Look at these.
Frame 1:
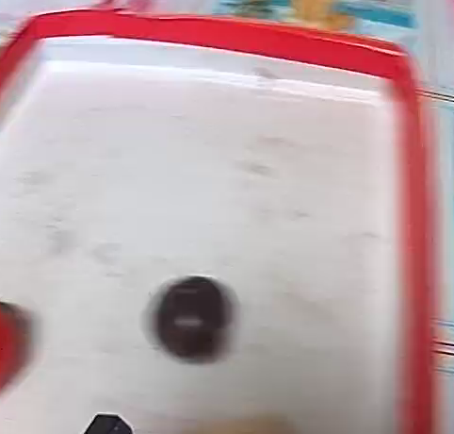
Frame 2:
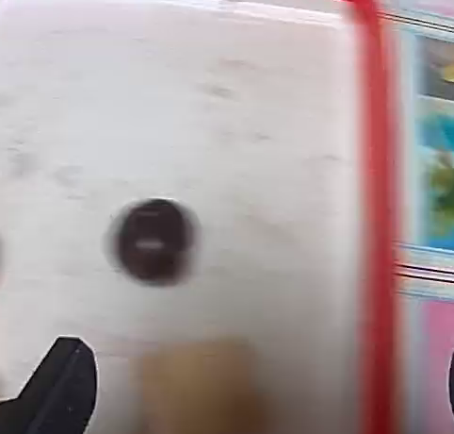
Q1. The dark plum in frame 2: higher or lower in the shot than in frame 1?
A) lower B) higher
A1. B) higher

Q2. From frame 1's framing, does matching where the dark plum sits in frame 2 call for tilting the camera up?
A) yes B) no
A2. B) no

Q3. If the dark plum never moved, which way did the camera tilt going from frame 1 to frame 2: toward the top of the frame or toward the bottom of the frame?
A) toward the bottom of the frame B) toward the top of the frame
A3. A) toward the bottom of the frame

